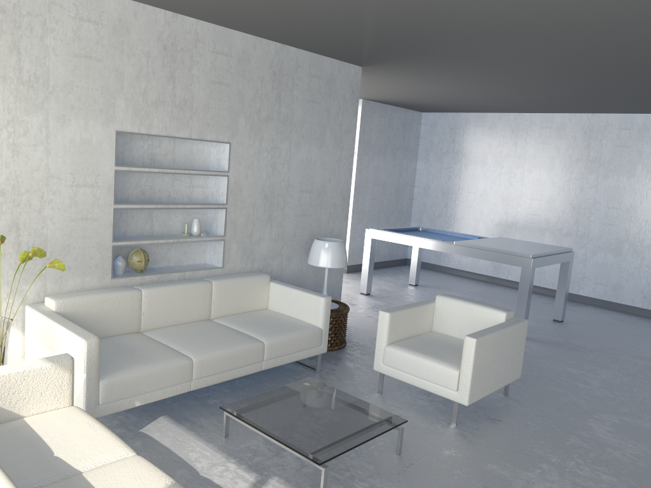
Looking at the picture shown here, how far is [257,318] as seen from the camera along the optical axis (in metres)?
4.23

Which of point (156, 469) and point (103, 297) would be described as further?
point (103, 297)

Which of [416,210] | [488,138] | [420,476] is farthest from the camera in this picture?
[416,210]

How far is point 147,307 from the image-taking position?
148 inches

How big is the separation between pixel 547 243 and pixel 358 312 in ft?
10.8

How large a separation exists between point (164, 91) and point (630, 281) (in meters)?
6.12

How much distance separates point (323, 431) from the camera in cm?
296

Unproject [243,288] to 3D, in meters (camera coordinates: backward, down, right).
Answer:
(-4.35, 0.35, -0.64)

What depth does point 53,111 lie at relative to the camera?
335 cm

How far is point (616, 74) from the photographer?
4.63m

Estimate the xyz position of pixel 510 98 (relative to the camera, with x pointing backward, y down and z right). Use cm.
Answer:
(-661, -170, 217)

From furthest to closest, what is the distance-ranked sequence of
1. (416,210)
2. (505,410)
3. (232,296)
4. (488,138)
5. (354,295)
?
(416,210) → (488,138) → (354,295) → (232,296) → (505,410)

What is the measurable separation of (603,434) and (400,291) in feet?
12.6

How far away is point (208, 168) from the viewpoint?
176 inches

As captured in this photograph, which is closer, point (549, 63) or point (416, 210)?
point (549, 63)

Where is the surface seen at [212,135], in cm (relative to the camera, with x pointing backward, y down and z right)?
(-420, -81, -85)

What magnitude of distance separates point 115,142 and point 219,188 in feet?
3.19

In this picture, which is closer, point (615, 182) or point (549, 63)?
point (549, 63)

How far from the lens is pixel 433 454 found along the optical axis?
3198mm

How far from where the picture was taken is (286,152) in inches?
188

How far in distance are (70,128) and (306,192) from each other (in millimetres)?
2132

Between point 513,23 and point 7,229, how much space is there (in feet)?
10.6

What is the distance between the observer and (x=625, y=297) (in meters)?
7.18
